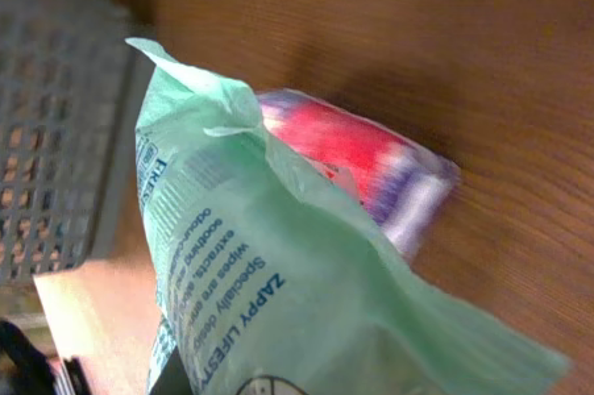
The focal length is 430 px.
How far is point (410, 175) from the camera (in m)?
0.196
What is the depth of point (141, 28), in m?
0.514
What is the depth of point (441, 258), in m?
0.232
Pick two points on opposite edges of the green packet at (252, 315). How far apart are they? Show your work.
True size ≈ 4.9 cm
Opposite edges: (191, 387), (352, 199)
Size in pixels = √((352 − 191)² + (387 − 199)²) = 248 px
